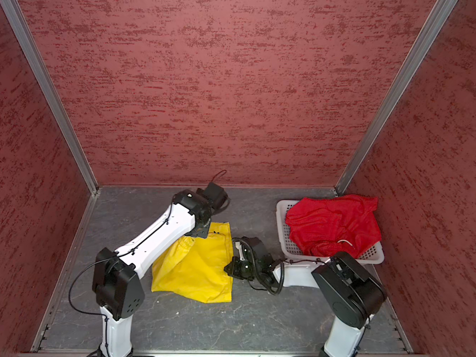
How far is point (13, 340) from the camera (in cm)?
75.2
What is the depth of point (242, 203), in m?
1.18
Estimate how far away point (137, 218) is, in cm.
111.9
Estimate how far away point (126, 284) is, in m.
0.46
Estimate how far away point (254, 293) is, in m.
0.92
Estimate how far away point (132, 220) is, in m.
1.11
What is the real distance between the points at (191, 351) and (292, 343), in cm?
31.5
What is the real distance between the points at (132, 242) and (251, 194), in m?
0.80
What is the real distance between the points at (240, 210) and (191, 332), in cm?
55.3
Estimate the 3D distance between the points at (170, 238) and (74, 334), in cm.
54.3
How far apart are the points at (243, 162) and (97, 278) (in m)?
0.83
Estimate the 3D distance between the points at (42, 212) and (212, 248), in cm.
61.6
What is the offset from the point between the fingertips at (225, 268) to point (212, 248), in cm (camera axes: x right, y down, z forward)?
-4.7, -7.1, 4.4
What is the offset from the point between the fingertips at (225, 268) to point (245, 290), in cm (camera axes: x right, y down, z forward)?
6.9, 6.8, -4.7
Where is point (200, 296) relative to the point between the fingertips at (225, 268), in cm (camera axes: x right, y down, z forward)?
-9.2, 8.0, -7.3
